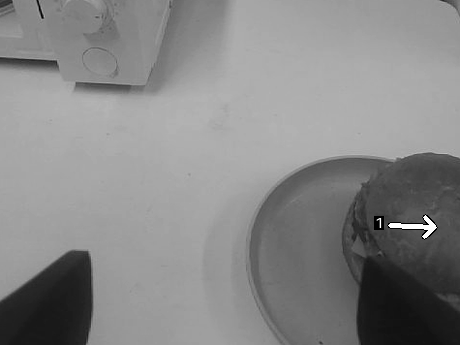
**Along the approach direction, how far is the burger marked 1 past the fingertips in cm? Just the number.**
17.8

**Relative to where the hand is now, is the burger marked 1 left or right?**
right

